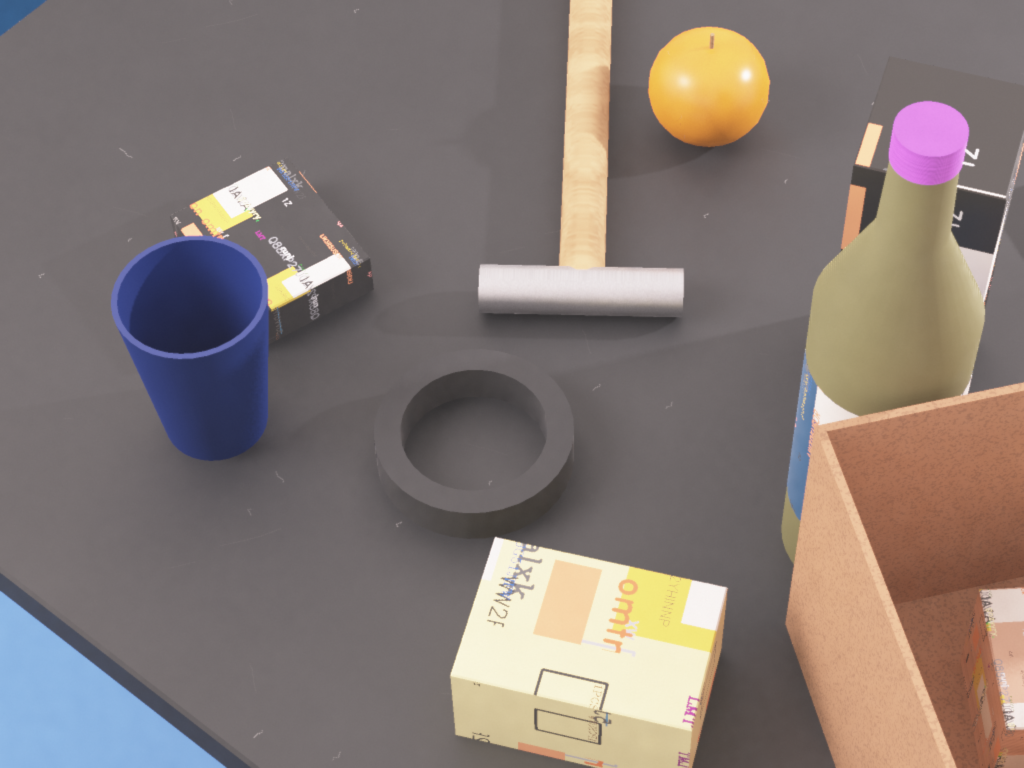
Prompt: What is the depth value of the hammer near (x=584, y=206) (m)? A rough figure will do.
Response: 1.3

Prompt: Estimate depth: the box near (x=285, y=243). (Unit: m) A rough figure will do.
Response: 1.2

Prompt: Camera distance of the point at (x=727, y=53) (m)? A rough figure will do.
Response: 1.3

Prompt: Would you say the point at (x=452, y=620) lies more than 2 m from where the camera is? Write 1 for yes and 0 for no.
Response: 0

Prompt: Depth estimate for the cup near (x=195, y=317), please. (Unit: m) A rough figure will do.
Response: 1.2

